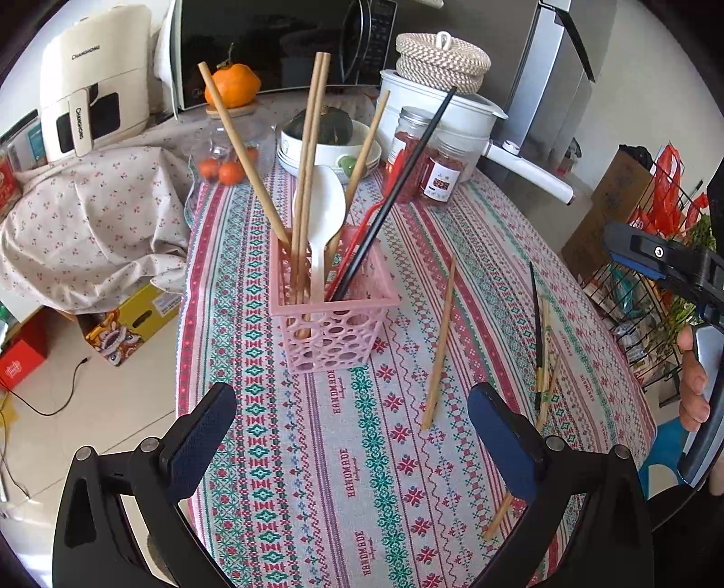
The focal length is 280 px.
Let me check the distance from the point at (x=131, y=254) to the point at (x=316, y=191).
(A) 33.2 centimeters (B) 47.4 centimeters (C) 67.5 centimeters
(B)
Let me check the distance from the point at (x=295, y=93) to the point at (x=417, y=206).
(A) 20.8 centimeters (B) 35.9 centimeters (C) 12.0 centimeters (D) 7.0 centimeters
(B)
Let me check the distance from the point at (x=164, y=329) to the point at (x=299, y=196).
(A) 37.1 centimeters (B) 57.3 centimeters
(B)
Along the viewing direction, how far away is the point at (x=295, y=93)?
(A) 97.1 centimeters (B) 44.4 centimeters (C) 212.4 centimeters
(B)
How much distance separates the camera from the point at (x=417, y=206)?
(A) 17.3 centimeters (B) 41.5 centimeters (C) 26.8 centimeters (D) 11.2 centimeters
(B)
